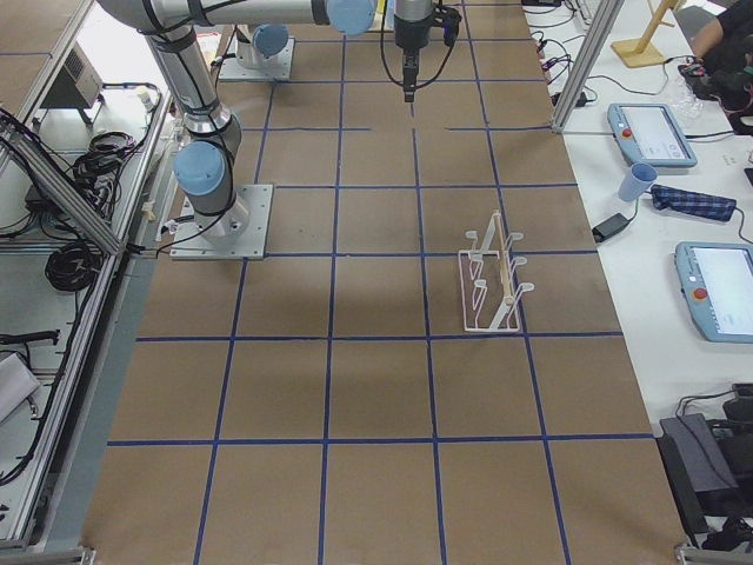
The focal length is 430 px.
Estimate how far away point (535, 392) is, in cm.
99.2
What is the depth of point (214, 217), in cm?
113.1
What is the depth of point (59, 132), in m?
2.340
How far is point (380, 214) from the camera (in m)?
1.249
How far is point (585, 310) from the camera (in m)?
1.089
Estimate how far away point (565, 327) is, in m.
1.068
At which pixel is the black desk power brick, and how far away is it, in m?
(613, 224), 1.292 m
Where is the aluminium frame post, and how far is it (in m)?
(604, 22), 1.101 m
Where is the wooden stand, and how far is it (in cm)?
(633, 53), 171.1 cm
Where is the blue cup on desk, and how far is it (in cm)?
(639, 175), 130.1 cm
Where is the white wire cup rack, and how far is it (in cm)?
(491, 296), 111.5 cm
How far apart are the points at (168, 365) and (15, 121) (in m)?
1.064
